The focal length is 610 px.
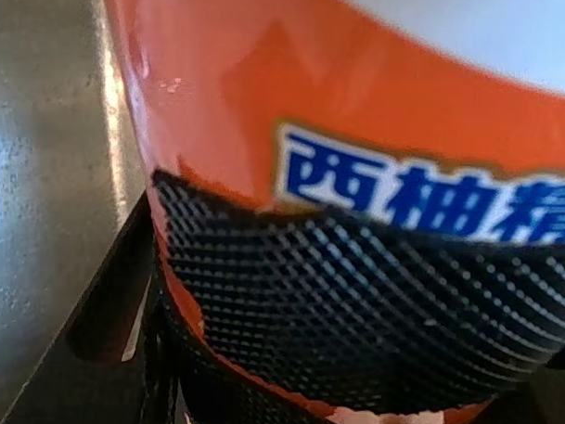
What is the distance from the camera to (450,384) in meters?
0.073

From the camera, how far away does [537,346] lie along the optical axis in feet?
0.228

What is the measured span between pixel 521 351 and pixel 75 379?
0.057 metres

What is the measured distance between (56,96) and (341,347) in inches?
17.70

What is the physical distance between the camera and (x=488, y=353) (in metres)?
0.069

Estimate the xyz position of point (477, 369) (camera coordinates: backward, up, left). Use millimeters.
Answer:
(-72, -19, -23)

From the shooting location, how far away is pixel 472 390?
76 millimetres

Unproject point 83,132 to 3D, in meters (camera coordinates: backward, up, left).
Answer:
(-0.493, 0.067, 0.165)

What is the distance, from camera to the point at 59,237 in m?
0.496

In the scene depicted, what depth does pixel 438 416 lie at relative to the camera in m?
0.080

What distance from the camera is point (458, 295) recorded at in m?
0.061

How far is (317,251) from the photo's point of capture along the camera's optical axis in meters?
0.060

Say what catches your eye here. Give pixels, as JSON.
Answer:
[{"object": "orange bottle", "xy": [404, 102]}]
